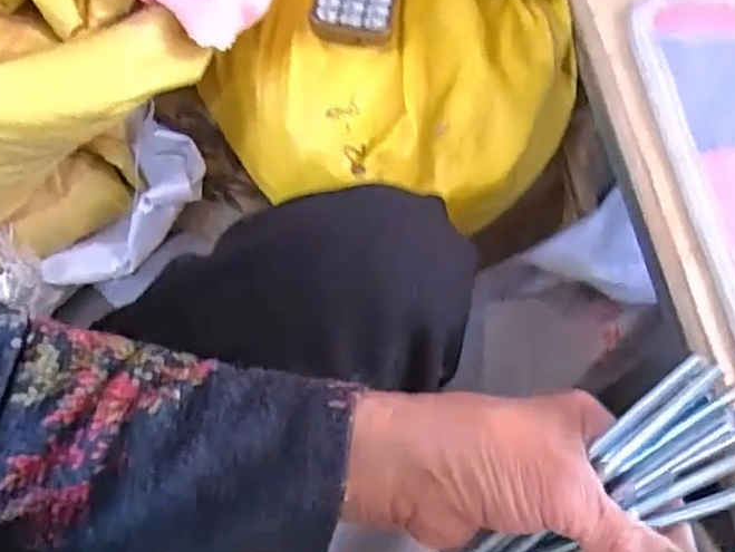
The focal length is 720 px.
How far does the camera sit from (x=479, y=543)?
301 millimetres

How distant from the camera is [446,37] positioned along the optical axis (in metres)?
0.518

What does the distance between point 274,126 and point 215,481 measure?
28.5cm

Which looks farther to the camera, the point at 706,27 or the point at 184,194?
the point at 184,194

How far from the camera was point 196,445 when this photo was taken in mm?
303

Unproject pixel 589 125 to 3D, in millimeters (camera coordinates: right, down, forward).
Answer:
(181, -124, 577)

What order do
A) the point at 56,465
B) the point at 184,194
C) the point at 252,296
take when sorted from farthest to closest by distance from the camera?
the point at 184,194 > the point at 252,296 > the point at 56,465

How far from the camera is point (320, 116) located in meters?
0.487

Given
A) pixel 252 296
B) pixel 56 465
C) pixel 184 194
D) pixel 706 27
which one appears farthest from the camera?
pixel 184 194

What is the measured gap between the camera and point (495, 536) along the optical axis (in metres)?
0.297

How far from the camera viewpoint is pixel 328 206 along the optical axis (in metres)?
0.388

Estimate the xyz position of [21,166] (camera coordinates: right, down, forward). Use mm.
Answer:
(-223, -72, 463)

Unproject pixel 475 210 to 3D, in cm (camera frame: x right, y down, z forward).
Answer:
(8.0, -5.0, 53.1)

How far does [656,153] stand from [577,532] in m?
0.216

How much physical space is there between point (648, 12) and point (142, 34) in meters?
0.316

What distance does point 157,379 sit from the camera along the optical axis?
0.316 metres

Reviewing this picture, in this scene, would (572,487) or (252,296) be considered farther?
(252,296)

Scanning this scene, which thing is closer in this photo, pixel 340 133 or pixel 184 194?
pixel 340 133

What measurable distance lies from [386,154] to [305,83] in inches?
3.08

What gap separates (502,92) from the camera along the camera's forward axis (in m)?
0.498

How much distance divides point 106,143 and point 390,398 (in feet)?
1.171

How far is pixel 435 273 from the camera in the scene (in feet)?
1.247

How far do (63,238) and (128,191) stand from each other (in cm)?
6.3
